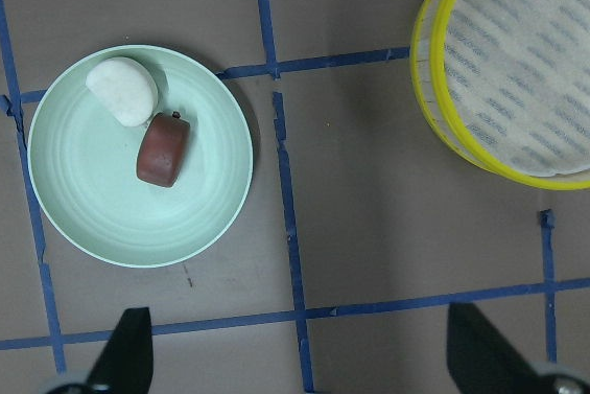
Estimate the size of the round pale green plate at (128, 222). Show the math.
Physical size ≈ 19.7 cm
Edges: (28, 156), (252, 156)
Size in pixels = 252 - 28 = 224 px
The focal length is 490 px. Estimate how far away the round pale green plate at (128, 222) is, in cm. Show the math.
Depth = focal length * physical size / size in pixels = 490 * 19.7 / 224 = 43.1 cm
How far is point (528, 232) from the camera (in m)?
0.468
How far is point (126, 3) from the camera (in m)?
0.440
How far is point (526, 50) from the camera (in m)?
0.404
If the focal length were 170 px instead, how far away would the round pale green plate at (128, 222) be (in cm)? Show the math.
Depth = focal length * physical size / size in pixels = 170 * 19.7 / 224 = 15.0 cm
